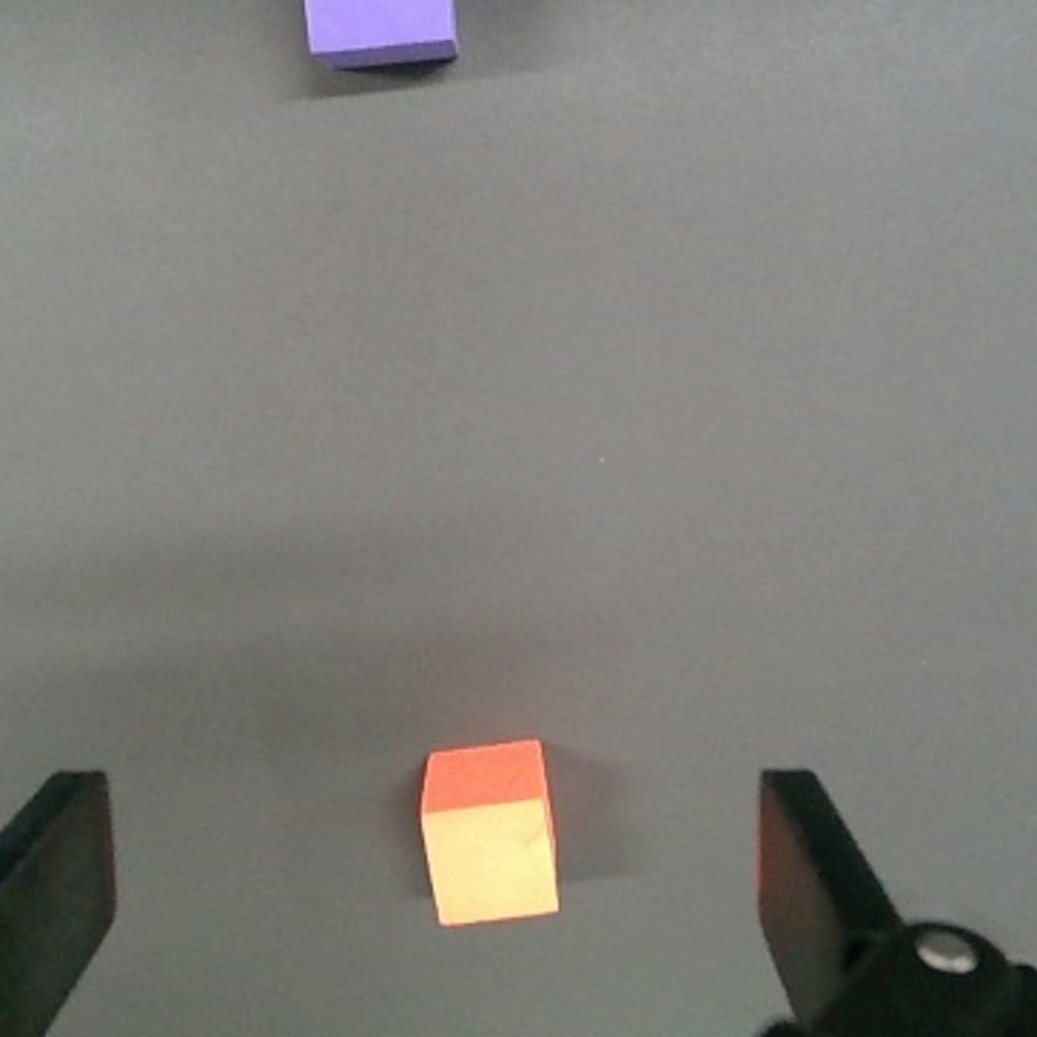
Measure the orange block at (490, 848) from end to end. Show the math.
True size ≈ 8.3 cm
Endpoints: (478, 746), (499, 918)
Size in the image = √((499 − 478)² + (918 − 746)²) = 173 px
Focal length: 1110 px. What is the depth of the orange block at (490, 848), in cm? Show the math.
Distance = focal length × true size / size in the image = 1110 × 8.3 / 173 = 53.3 cm
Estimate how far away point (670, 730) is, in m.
0.58
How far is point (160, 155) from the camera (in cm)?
52.8
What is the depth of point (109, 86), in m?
0.52
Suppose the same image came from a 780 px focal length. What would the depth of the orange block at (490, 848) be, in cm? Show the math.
Distance = focal length × true size / size in the image = 780 × 8.3 / 173 = 37.4 cm
